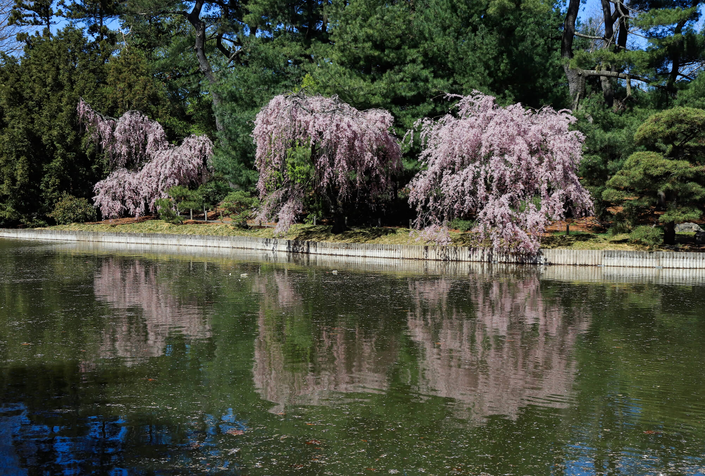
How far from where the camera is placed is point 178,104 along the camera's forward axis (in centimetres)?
4553

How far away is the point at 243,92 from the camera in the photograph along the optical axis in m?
35.5

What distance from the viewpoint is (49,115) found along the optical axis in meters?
41.1

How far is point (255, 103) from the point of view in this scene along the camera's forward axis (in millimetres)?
36031

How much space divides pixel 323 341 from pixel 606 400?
5251 mm

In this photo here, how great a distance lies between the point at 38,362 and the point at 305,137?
1850cm

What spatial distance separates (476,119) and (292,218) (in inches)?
363

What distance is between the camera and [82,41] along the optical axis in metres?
43.8

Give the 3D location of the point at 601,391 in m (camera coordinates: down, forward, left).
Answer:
(2.20, 8.90, -3.57)

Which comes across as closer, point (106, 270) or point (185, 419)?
point (185, 419)

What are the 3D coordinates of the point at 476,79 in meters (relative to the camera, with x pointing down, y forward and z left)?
(-7.14, 27.89, -5.55)

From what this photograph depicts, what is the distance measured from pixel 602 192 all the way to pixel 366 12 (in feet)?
47.6

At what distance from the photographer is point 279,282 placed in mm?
19422

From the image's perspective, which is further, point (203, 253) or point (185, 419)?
point (203, 253)

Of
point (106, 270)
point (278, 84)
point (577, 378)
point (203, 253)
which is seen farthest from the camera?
point (278, 84)

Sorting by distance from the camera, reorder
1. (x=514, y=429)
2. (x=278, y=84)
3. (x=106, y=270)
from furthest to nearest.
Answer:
(x=278, y=84) → (x=106, y=270) → (x=514, y=429)

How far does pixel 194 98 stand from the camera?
159 ft

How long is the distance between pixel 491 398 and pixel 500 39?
2246 cm

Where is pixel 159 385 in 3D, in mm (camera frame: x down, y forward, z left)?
(2168, 9133, 2839)

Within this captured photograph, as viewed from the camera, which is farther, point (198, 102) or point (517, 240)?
point (198, 102)

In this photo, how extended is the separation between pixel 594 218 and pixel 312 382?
897 inches

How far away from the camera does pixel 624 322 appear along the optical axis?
13.6 metres

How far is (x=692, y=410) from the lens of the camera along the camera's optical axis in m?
8.12
